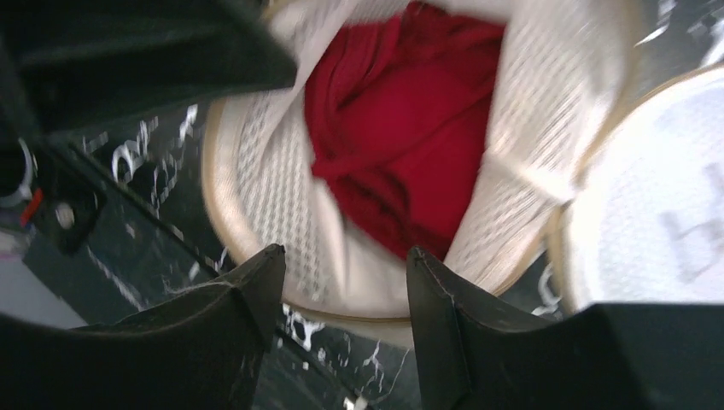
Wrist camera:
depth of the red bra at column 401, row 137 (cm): 18.2
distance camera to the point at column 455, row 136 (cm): 18.1
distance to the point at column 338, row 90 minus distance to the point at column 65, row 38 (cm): 9.2
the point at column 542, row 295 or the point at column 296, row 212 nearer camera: point at column 296, row 212
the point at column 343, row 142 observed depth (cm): 17.9
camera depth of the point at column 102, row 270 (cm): 33.6
